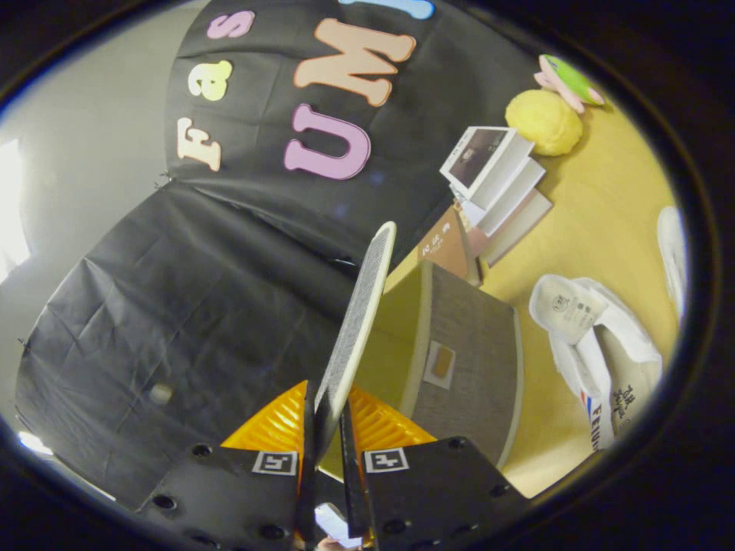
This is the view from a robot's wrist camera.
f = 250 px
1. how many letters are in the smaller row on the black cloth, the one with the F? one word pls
Three
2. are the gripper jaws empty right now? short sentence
No, they're holding a flat panel with a pale edge.
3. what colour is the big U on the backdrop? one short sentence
The big U is purple.
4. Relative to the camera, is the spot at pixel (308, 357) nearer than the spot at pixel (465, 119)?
No.
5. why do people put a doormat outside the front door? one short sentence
It lets people wipe dirt off their shoes before going inside.
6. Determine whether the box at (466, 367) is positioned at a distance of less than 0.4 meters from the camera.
Yes.
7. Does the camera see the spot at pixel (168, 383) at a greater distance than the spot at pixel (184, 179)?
No.
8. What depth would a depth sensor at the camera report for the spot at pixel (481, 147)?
Close to 0.394 meters.
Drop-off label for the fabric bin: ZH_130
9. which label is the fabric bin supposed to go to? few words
Label ZH_130
